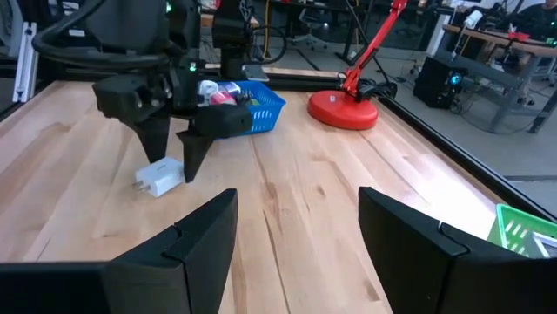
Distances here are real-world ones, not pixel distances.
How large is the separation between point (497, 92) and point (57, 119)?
3.661 m

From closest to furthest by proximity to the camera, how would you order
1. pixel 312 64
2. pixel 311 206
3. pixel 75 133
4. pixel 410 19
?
pixel 311 206
pixel 75 133
pixel 312 64
pixel 410 19

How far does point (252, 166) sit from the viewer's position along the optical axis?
1.338 feet

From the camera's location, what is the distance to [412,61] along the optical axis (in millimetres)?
4351

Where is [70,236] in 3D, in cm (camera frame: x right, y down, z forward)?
(-19.8, 7.9, 27.2)

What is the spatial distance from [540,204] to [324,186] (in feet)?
0.968

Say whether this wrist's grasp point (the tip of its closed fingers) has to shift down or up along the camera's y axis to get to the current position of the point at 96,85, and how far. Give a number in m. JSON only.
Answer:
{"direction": "up", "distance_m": 0.081}

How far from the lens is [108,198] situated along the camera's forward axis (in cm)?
32.0

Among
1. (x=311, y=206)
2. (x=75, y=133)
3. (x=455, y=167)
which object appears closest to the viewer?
(x=311, y=206)

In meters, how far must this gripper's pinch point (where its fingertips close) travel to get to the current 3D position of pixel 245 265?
0.189

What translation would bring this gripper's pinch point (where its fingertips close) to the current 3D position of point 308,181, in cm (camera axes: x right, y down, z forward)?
(3.4, 1.9, 28.5)

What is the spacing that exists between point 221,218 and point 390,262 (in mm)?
51

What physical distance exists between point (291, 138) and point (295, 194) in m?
0.150

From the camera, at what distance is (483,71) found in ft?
9.484

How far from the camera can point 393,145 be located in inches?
20.51

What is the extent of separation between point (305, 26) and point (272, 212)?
15.362ft

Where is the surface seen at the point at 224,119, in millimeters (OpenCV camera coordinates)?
(-51, -35, 281)

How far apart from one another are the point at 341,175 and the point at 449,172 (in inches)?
7.69

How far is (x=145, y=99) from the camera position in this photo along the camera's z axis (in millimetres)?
261

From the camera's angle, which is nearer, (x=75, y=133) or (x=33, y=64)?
(x=75, y=133)

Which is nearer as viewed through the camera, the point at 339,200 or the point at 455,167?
the point at 339,200

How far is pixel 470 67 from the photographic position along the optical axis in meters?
2.996

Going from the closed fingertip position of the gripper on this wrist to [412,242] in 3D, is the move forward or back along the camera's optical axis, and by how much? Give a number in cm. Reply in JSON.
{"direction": "back", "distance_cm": 3.7}

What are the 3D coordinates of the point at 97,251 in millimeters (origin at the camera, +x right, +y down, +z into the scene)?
(-167, 91, 263)

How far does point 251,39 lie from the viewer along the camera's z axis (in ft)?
2.006

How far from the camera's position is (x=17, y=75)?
1.586 ft

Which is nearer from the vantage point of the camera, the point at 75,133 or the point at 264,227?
the point at 264,227
